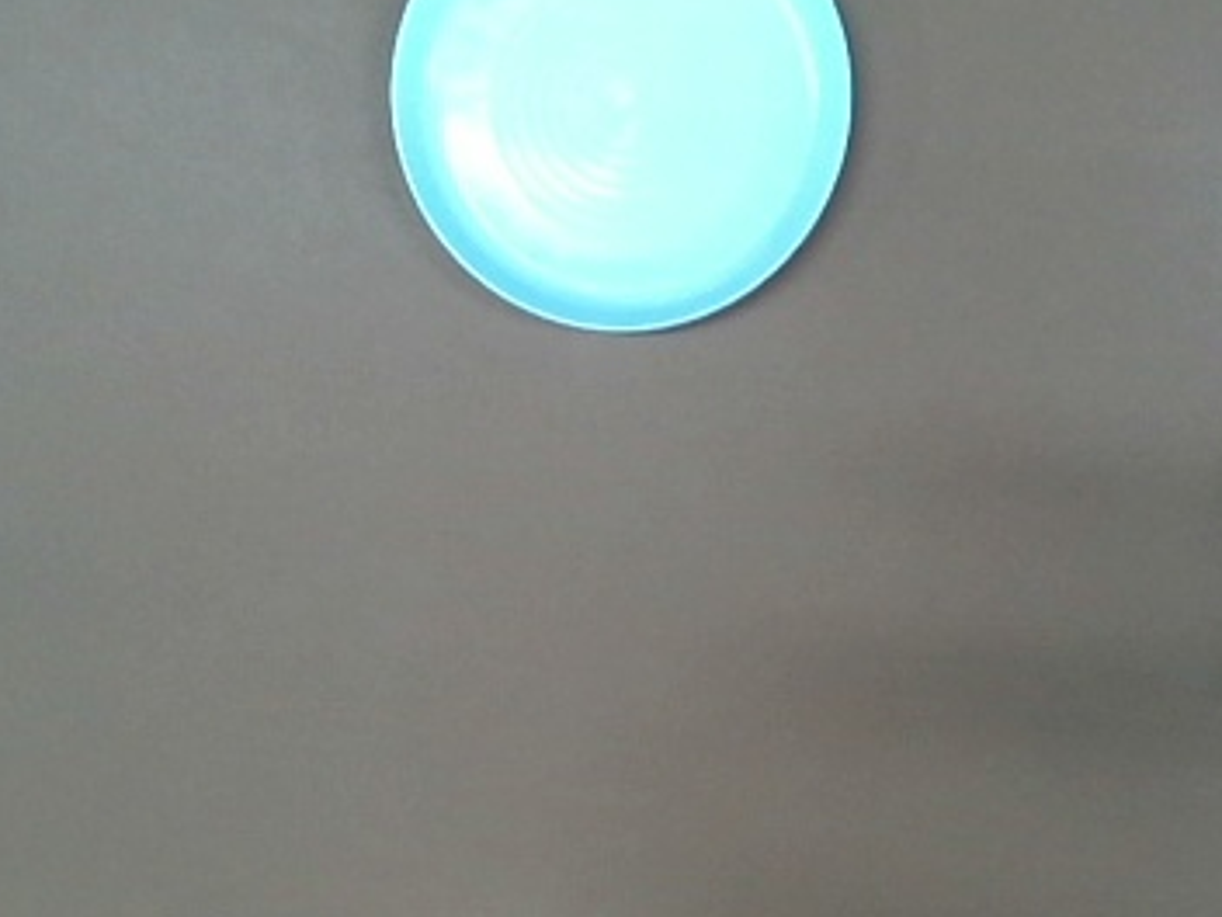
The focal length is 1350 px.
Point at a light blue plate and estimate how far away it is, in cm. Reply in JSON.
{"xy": [619, 60], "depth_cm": 54.9}
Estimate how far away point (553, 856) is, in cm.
60.7
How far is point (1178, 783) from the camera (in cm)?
59.7
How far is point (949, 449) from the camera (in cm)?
57.6
